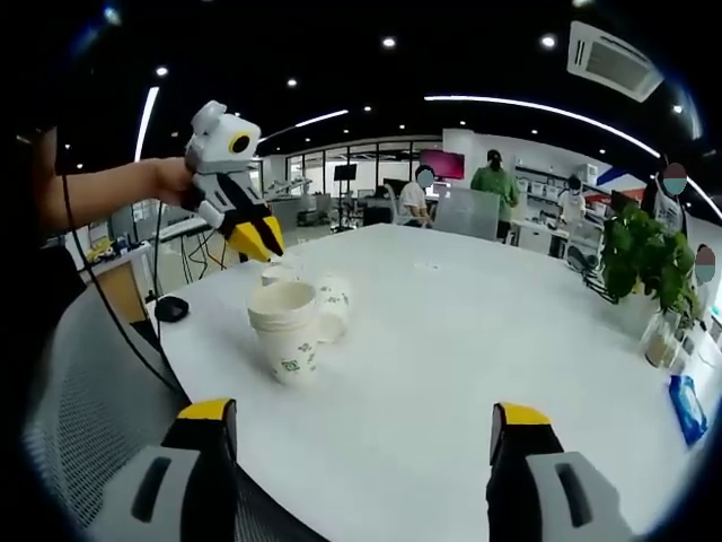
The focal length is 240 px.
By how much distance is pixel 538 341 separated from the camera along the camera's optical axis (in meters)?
0.30

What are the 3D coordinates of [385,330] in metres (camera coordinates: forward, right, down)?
(0.347, 0.034, 0.062)

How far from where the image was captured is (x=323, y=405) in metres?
0.22

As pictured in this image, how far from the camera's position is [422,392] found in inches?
9.28

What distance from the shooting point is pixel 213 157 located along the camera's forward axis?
0.617ft

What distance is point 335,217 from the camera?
517.3 cm

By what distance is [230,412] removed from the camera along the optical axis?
0.08 m

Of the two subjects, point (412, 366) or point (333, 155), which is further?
point (333, 155)

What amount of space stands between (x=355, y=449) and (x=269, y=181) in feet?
19.26

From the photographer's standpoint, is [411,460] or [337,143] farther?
[337,143]

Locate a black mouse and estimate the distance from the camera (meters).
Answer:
[172, 307], 0.372 meters

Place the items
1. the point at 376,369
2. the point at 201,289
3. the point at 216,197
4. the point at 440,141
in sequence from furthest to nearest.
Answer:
the point at 440,141 > the point at 201,289 > the point at 376,369 > the point at 216,197

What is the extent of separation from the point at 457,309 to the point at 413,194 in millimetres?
2030

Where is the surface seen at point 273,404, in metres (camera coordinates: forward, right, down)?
(0.214, -0.092, 0.121)

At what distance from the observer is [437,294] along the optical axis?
0.46 metres

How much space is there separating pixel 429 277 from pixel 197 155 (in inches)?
20.27

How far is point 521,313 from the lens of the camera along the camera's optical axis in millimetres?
388

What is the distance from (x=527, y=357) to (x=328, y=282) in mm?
316
